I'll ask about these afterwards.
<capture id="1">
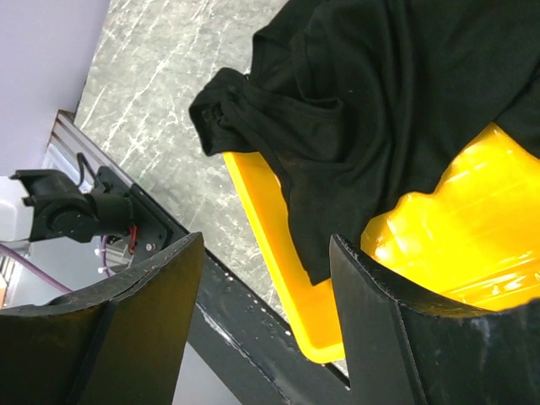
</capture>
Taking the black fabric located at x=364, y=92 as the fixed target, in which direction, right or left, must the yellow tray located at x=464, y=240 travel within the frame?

left

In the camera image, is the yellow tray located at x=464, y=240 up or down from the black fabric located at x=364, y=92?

down

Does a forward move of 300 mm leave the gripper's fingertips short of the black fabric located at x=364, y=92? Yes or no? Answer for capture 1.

no

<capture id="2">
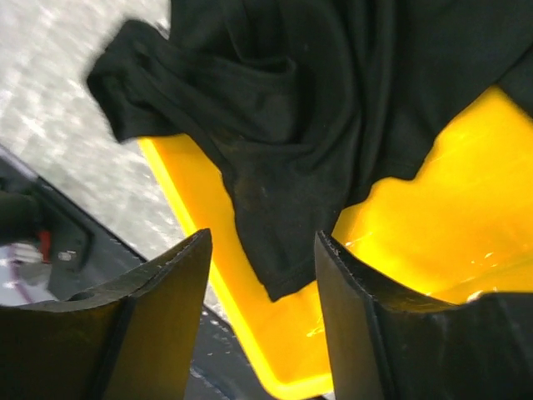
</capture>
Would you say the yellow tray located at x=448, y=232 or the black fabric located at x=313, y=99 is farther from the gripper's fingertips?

the yellow tray

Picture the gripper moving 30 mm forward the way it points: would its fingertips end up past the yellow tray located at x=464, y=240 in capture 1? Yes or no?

no

